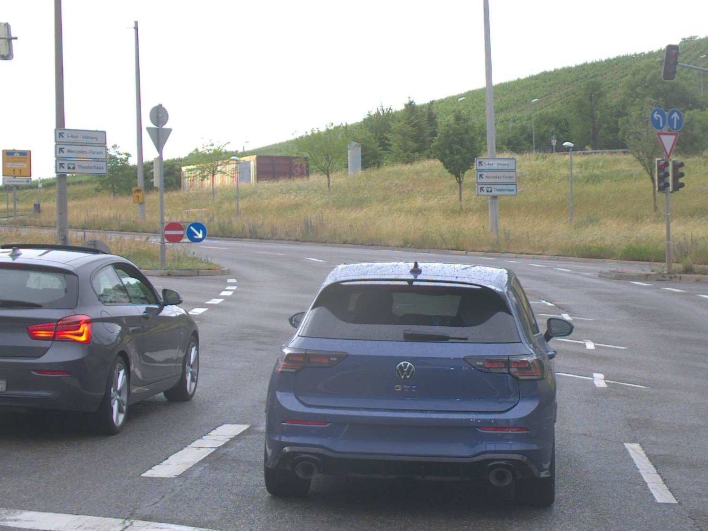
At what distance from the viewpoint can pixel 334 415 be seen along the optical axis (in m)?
9.01

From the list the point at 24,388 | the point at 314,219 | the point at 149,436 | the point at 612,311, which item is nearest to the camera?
the point at 24,388

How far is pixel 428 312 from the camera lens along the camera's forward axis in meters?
9.01

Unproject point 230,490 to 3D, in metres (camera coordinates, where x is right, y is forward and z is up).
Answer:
(-0.77, 10.15, -1.40)

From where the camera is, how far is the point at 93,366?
1202cm

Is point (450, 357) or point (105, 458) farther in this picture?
point (105, 458)

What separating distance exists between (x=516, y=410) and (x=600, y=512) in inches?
49.9

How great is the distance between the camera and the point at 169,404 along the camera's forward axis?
49.8 ft

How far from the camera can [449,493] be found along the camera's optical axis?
893cm

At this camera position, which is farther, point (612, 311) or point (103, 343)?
point (612, 311)

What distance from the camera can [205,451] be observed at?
12.0 meters

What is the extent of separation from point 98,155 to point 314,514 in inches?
1898

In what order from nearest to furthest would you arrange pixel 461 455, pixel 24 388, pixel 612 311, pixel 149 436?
pixel 461 455
pixel 24 388
pixel 149 436
pixel 612 311

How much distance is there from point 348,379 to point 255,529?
0.96 metres

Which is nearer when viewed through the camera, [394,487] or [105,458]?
[394,487]

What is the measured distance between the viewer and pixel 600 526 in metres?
9.06

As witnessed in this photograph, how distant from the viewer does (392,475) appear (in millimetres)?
8819

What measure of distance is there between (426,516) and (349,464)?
20.1 inches

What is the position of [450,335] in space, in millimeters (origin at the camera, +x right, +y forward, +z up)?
(538, 8979, -383)

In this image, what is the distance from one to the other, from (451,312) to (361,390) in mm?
660

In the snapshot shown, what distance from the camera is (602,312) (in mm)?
29755

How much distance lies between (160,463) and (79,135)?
45.4 m

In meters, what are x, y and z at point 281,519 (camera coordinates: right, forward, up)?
(-0.41, 9.16, -1.43)
